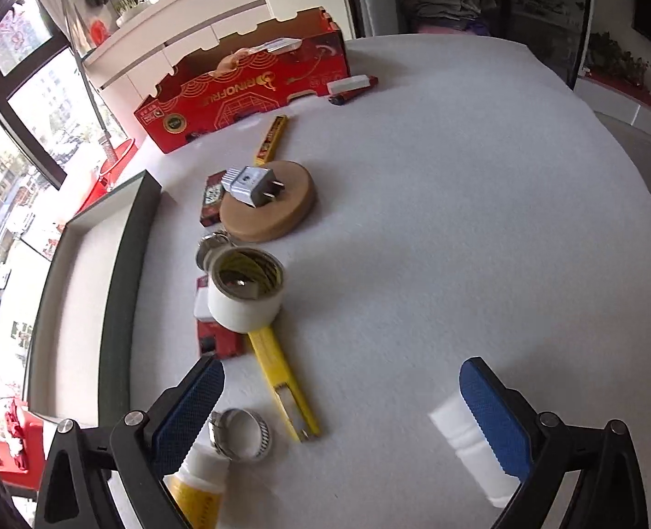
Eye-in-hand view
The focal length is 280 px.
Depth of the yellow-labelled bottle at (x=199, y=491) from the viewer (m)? 0.113 meters.
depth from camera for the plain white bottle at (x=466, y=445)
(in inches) 4.9 inches.
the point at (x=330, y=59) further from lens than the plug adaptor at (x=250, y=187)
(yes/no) Yes.
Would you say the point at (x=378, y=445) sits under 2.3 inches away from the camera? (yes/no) No.
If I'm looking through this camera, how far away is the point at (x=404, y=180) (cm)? 22.4 centimeters.
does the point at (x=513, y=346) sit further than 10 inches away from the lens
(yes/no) No.
